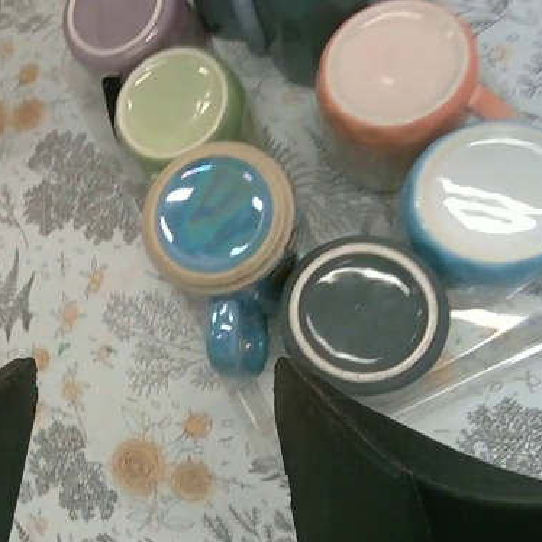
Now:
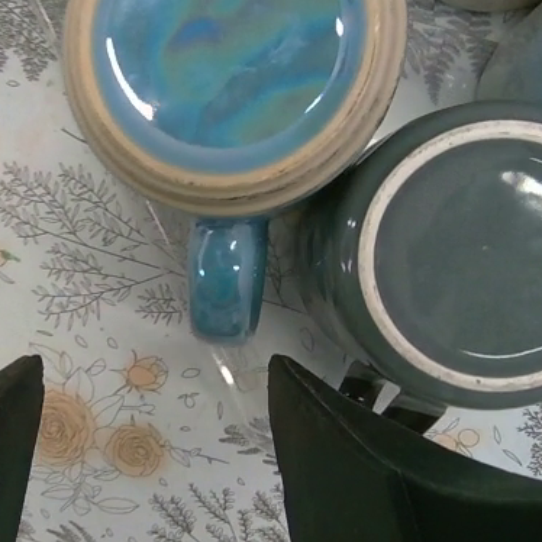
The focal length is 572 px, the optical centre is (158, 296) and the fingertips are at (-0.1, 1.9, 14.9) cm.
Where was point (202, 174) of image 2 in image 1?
[206, 274]
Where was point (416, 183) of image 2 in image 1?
[316, 276]
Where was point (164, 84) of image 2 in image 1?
[188, 235]
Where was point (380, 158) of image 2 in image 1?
[298, 266]
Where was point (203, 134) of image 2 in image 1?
[207, 256]
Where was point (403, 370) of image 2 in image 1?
[322, 375]
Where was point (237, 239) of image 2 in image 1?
[228, 308]
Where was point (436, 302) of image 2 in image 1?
[335, 337]
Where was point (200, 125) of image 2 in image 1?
[205, 252]
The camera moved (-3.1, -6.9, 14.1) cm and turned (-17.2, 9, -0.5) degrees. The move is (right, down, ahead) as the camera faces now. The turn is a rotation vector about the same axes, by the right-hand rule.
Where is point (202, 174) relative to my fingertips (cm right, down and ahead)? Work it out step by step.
Same point in image 1: (206, 274)
Lens distortion: small
Without the rotation = (206, 274) rotated by (17.2, -9, 0.5) degrees = (116, 94)
Disparity in x = 116 − 202 = -86 px
Pixels from centre = 116 − 158 = -42 px
Depth = (focal length × move right − pixels from centre × move ahead) / disparity = (572 × (-3.1) − (-42) × 14.1) / (-86) = (-1773.2 − (-592.2)) / (-86) = -1181 / (-86) = 13.7 cm
Right of the camera = (x − centre x) × depth / focal length = (202 − 158) × 13.7 / 572 = 1.1 cm
Down from the camera = (y − centre y) × depth / focal length = (174 − 296) × 13.7 / 572 = -2.9 cm
Offset = (right, down, depth) − fingertips = (1.1, -2.9, 13.7) − (-0.1, 1.9, 14.9) = (1.2, -4.8, -1.2) cm
Between the fingers? no
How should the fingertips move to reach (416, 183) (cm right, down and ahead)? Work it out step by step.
Same point in image 1: (316, 276)
Lens distortion: small
Without the rotation = (316, 276) rotated by (17.2, -9, 0.5) degrees = (229, 101)
Disparity in x = 229 − 416 = -187 px
Pixels from centre = 229 − 158 = 71 px
Depth = (focal length × move right − pixels from centre × move ahead) / disparity = (572 × (-3.1) − 71 × 14.1) / (-187) = (-1773.2 − 1001.1) / (-187) = -2774.3 / (-187) = 14.8 cm
Right of the camera = (x − centre x) × depth / focal length = (416 − 158) × 14.8 / 572 = 6.7 cm
Down from the camera = (y − centre y) × depth / focal length = (183 − 296) × 14.8 / 572 = -2.9 cm
Offset = (right, down, depth) − fingertips = (6.7, -2.9, 14.8) − (-0.1, 1.9, 14.9) = (6.8, -4.8, -0.1) cm
Between the fingers? no
